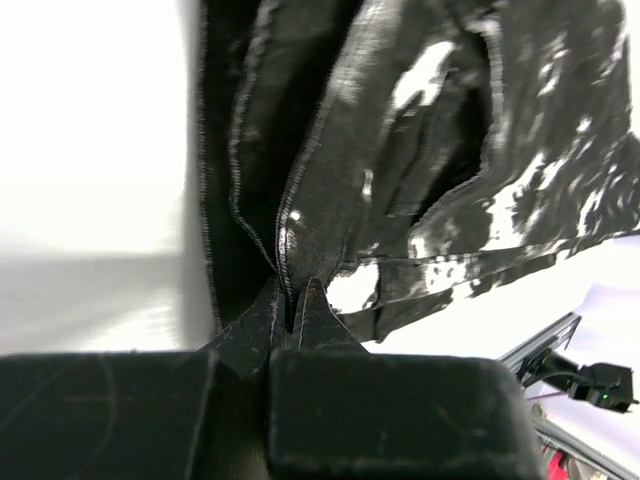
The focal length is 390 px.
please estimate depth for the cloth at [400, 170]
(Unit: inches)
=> Its depth is about 6.8 inches.
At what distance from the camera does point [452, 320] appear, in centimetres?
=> Point [452, 320] sits about 34.2 centimetres away.
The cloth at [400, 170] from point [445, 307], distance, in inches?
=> The distance is about 6.9 inches.
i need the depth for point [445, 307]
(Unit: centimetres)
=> 31.2 centimetres or so.
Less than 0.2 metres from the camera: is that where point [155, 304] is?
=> Yes.
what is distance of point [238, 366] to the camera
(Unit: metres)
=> It's about 0.068 metres away.
